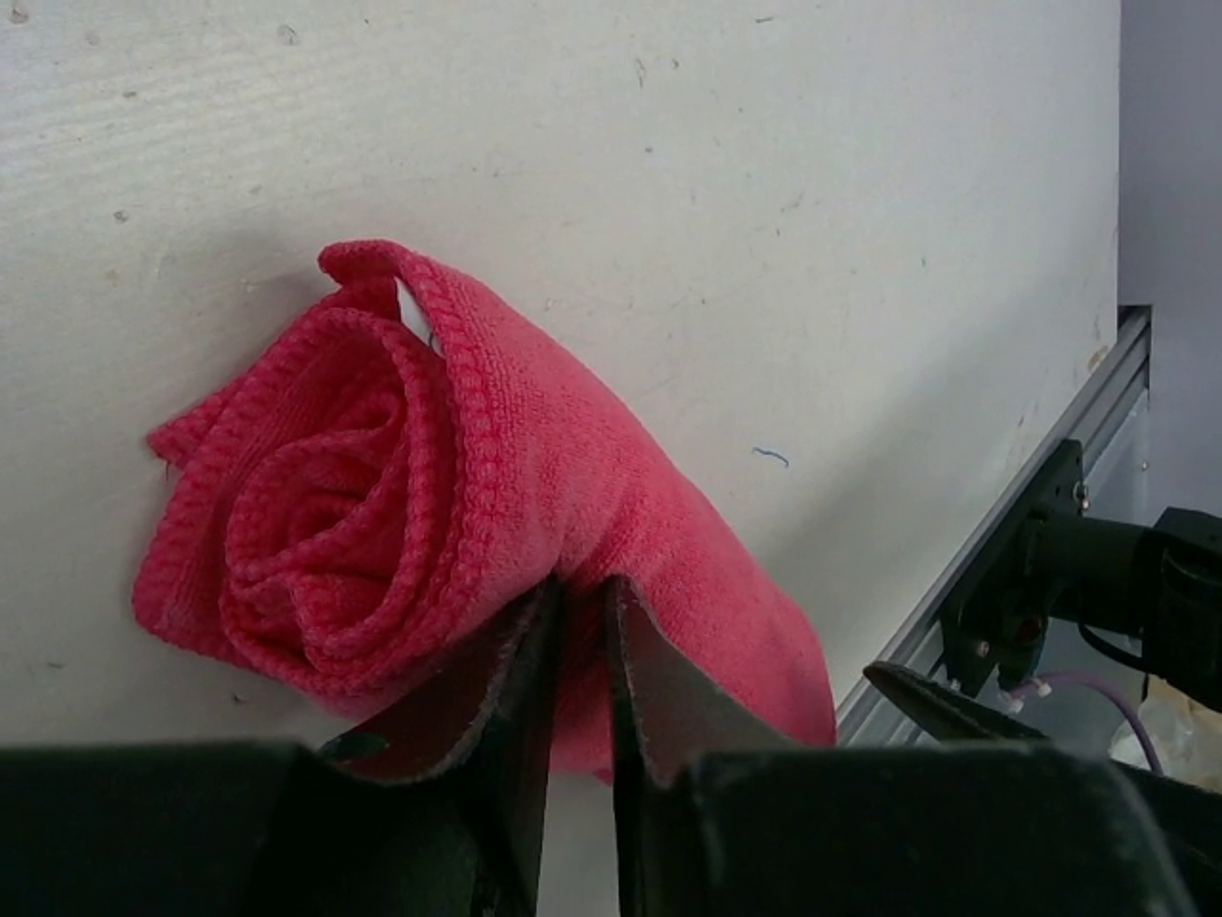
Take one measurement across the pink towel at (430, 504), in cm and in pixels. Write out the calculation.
Real size ~ 15.2 cm
Opposite edges: (195, 407), (823, 667)
Apparent size = sqrt((823 - 195)**2 + (667 - 407)**2) = 680 px
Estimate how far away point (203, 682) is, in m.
0.146
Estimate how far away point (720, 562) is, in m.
0.158
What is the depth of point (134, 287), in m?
0.130
